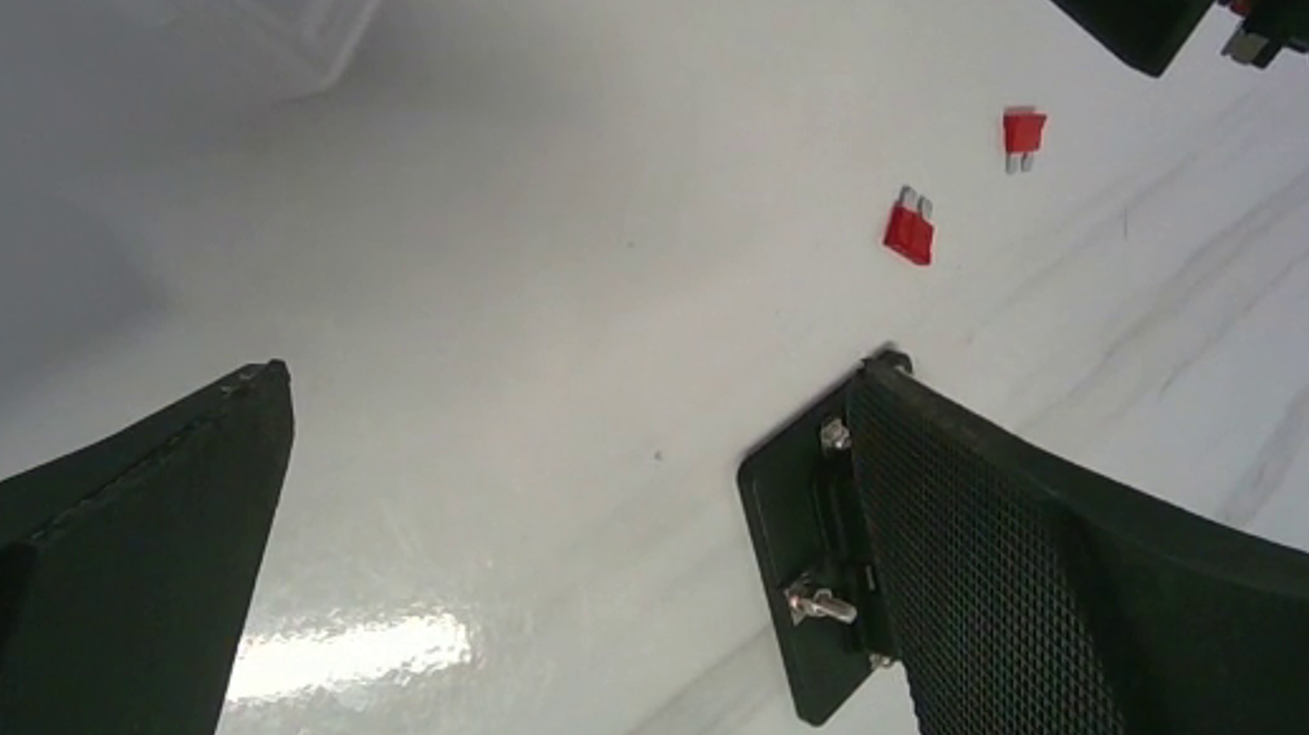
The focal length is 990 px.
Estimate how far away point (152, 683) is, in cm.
10.2
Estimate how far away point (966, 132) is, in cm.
30.1
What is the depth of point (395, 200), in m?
0.187
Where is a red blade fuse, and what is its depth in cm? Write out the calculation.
Pixel: (1027, 125)
Edge pixels: (1024, 107), (1024, 170)
Apparent size = 170 - 107 = 63 px
Actual size ~ 2.1 cm
Distance from the camera = focal length * actual size / apparent size = 990 * 2.1 / 63 = 33.0 cm
